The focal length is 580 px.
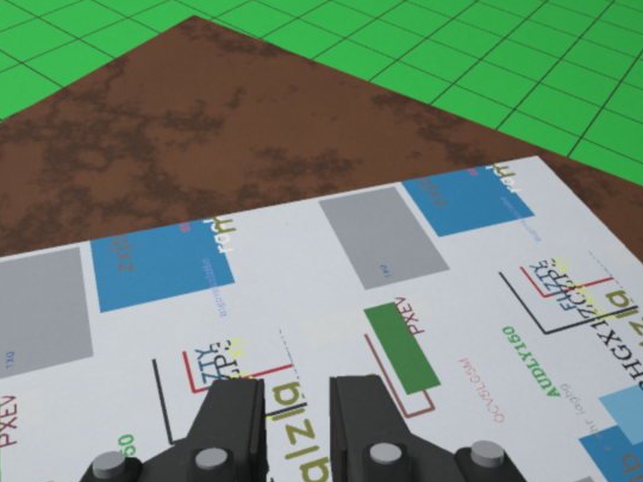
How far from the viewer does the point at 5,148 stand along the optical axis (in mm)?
262

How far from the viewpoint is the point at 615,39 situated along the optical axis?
39.7cm

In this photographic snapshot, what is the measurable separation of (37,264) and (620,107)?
1.040 ft

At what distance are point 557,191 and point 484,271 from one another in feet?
0.234

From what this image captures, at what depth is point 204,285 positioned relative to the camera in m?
0.220

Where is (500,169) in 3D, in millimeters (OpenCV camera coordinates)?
(88, -35, 286)

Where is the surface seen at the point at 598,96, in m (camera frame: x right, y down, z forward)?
(0.162, -0.084, 0.344)

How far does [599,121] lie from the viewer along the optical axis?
1.068 ft

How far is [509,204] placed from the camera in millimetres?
269

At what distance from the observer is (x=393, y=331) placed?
0.702ft

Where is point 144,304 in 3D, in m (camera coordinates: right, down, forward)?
(-0.065, 0.023, 0.211)

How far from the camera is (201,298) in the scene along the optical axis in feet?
0.706

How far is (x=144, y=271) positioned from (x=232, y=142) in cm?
8.9

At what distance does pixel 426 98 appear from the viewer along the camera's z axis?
0.326 m

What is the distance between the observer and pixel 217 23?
36.4 centimetres
